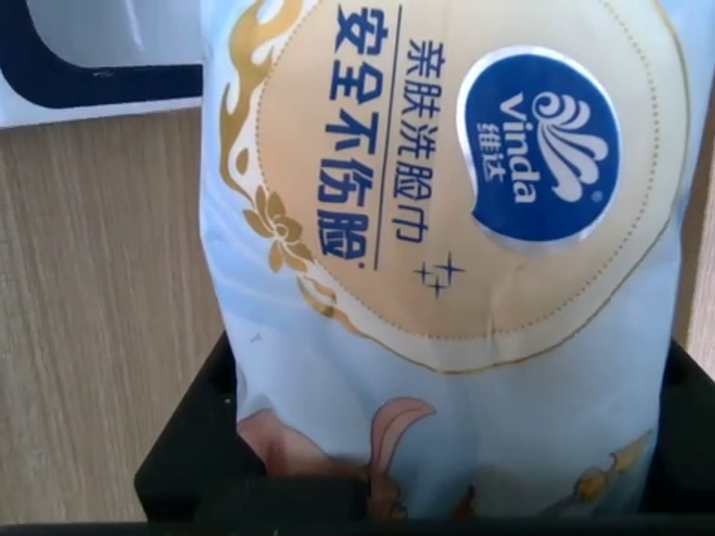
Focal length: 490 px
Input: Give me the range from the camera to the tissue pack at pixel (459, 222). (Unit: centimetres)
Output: 6.3 cm
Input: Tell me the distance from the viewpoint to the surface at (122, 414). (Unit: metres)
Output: 0.251 m
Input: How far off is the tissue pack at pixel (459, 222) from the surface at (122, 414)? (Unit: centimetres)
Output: 24.3 cm
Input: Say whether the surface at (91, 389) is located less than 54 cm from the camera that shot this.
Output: yep
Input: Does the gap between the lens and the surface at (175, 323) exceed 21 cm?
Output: yep
